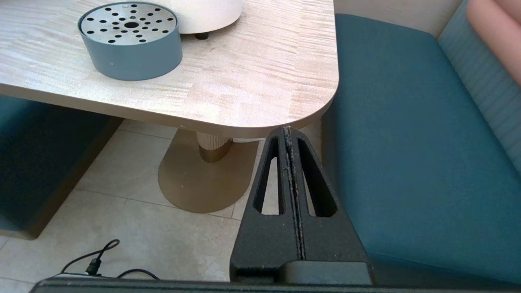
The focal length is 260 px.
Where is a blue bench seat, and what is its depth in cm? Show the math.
Position in the image: (407, 142)
Endpoints: (327, 137), (507, 158)
Span in pixels = sqrt((507 - 327)^2 + (158 - 137)^2) = 181 px
True span ≈ 55.5 cm
Distance from the camera = focal length * true span / span in pixels = 260 * 55.5 / 181 = 79.7 cm
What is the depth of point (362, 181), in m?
0.665
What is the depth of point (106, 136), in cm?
111.1
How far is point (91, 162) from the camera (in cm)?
105.8
